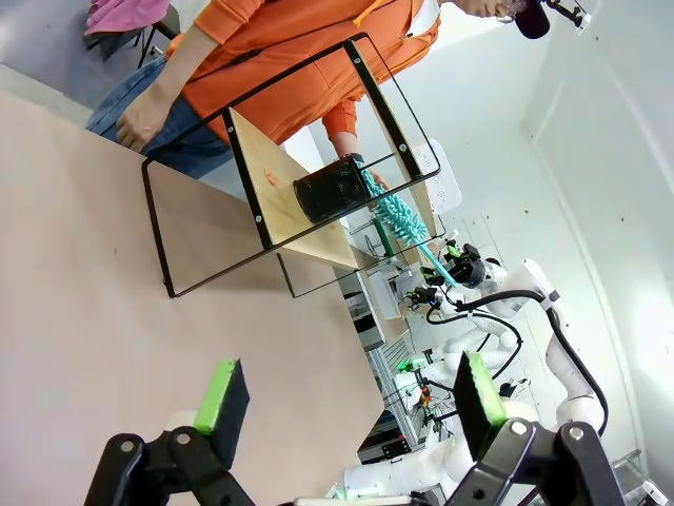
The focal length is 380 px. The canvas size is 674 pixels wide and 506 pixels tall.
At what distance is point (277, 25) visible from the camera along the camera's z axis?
0.555 metres

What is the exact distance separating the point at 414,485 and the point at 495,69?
265.7 cm

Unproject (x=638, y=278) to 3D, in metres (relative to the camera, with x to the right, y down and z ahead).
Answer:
(2.424, 0.162, 2.384)

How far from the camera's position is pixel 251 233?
76.2cm

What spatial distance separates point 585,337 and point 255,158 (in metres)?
3.951

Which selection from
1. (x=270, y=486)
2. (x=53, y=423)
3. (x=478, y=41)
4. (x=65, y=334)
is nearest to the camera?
(x=53, y=423)

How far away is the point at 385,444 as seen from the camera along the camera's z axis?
1.963 m

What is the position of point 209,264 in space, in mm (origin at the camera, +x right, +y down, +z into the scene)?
(-200, 8, 575)

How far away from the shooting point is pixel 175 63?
0.534 metres

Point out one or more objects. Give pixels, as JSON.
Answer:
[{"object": "shelf", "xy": [296, 199]}]

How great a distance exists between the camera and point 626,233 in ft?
7.781

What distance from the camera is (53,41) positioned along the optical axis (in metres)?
1.319

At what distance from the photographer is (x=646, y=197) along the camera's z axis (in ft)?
6.300

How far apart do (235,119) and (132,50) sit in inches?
85.71

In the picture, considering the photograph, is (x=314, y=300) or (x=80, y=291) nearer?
(x=80, y=291)

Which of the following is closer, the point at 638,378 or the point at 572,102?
the point at 572,102

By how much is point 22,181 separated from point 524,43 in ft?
9.260

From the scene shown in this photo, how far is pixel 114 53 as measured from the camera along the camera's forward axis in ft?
5.796
